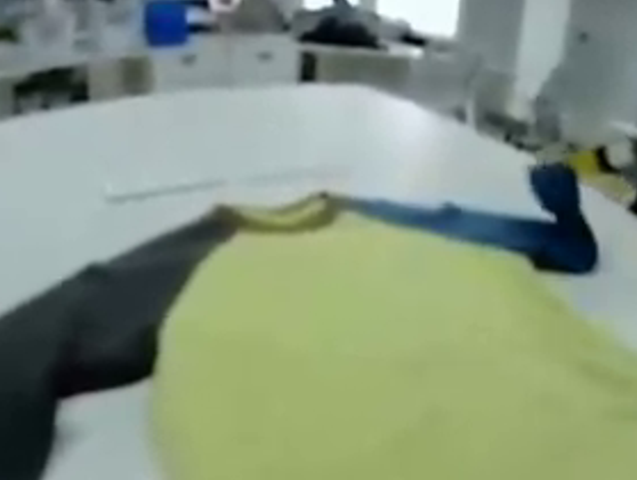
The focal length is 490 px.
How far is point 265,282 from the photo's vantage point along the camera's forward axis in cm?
36.9

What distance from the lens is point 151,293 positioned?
1.130 feet

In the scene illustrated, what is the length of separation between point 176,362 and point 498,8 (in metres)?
4.528

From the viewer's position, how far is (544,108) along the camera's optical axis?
350.6 centimetres

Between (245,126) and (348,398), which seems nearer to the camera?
(348,398)

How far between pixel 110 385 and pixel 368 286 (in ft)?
0.672

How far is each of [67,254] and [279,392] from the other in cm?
25.3

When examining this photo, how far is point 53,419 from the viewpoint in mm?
228

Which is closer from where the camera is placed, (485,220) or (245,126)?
(485,220)

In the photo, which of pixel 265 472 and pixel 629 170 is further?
pixel 629 170

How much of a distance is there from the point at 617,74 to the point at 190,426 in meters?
4.652

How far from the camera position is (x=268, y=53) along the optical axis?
2.481 meters

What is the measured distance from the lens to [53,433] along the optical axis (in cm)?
22.1

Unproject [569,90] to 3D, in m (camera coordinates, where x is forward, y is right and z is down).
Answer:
(3.868, 2.280, -1.459)

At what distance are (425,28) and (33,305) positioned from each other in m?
5.345

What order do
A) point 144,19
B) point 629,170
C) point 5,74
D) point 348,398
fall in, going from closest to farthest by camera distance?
1. point 348,398
2. point 629,170
3. point 5,74
4. point 144,19

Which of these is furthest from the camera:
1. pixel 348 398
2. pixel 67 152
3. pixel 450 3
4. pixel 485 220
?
pixel 450 3

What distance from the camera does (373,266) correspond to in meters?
0.406

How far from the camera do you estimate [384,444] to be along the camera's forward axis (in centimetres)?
23.9

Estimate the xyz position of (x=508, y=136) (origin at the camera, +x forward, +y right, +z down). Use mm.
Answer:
(3370, 1401, -816)

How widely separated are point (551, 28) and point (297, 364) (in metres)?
4.421

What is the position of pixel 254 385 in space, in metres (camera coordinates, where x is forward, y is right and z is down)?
(0.270, -0.037, 0.083)

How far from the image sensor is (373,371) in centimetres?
28.9
